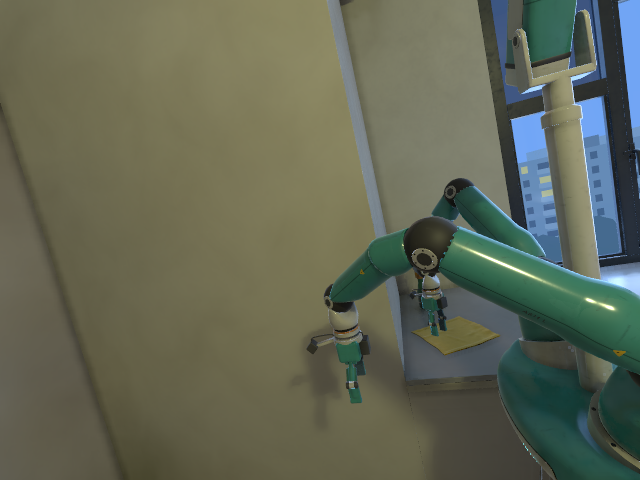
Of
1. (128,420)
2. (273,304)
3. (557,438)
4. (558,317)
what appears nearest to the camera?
(558,317)

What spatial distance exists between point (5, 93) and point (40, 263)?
2.339 feet

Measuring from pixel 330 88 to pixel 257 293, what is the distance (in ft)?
2.46

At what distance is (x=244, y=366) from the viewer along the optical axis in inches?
47.10

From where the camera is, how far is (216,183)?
1.10 metres

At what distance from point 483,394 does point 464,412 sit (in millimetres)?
92

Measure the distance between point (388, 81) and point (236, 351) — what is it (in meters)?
1.59

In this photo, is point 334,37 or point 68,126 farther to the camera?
point 68,126

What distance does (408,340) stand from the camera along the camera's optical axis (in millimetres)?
1304

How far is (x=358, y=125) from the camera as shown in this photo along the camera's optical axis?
1.23 metres

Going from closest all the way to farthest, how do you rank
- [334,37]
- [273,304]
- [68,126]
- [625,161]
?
[334,37]
[273,304]
[68,126]
[625,161]

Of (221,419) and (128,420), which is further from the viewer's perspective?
(128,420)

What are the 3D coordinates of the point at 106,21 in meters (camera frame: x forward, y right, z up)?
(1.097, -0.772, 0.790)

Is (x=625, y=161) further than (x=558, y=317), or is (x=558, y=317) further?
(x=625, y=161)

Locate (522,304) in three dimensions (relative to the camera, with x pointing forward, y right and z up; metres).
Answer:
(0.421, 0.281, -0.090)

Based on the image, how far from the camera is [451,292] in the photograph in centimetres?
173.3

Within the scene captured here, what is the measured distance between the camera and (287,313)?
1117 millimetres

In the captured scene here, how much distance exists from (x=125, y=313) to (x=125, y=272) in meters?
0.18

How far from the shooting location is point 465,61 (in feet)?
5.25

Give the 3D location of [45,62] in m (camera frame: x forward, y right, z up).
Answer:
(1.183, -1.070, 0.692)

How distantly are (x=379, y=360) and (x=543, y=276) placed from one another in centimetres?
75.9

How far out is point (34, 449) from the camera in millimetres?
1157

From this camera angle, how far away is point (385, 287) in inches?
40.11
